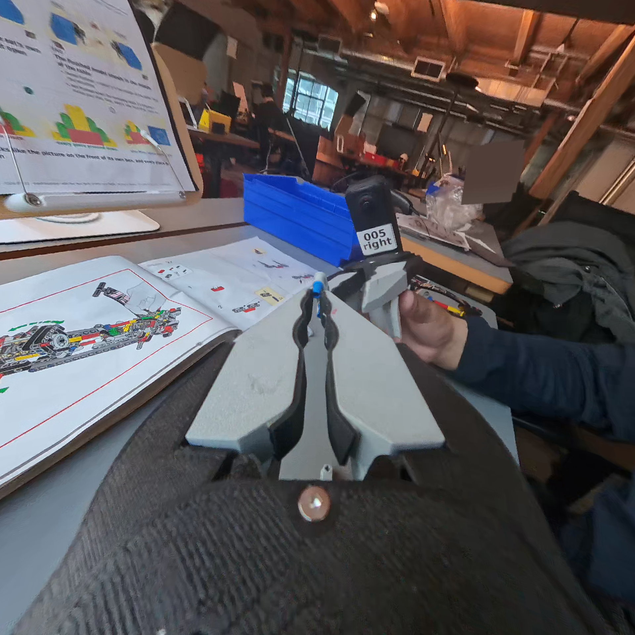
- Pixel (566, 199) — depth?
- The camera is 104.7 centimetres from pixel (566, 199).
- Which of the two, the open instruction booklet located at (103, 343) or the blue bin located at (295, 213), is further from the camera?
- The blue bin is further away.
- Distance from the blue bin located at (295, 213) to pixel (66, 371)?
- My estimate is 46.1 centimetres.
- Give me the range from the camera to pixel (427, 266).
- 68.1 centimetres from the camera.
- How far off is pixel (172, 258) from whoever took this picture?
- 40.0 centimetres from the camera.
